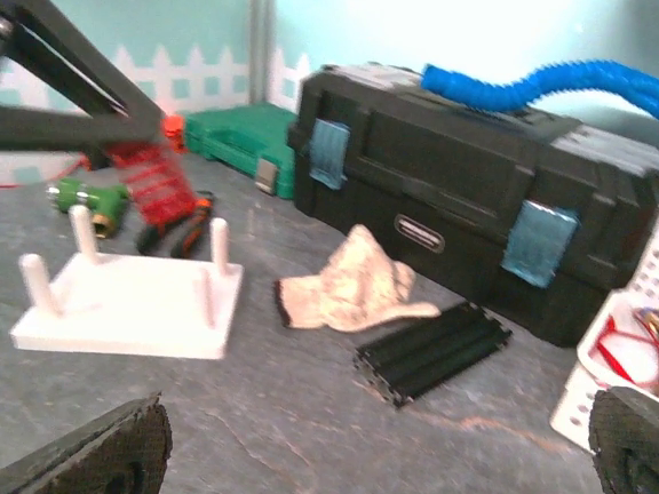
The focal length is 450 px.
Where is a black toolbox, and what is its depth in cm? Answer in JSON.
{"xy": [441, 176], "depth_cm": 44.0}
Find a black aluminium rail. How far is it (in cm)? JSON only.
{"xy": [420, 356], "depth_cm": 37.3}
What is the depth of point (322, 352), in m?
0.387
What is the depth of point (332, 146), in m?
0.494
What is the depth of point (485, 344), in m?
0.404
